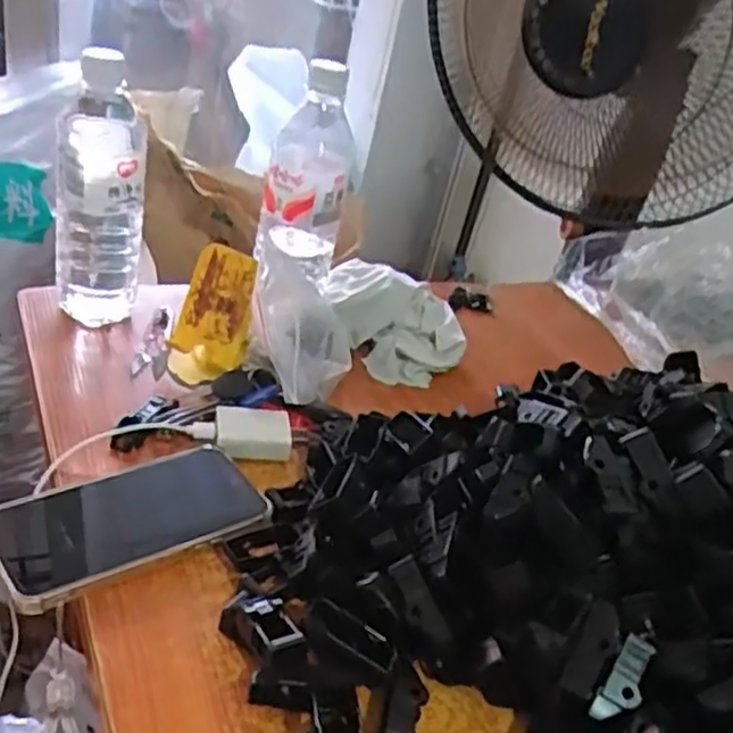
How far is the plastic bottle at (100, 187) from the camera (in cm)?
63.0
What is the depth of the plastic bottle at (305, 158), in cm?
65.5
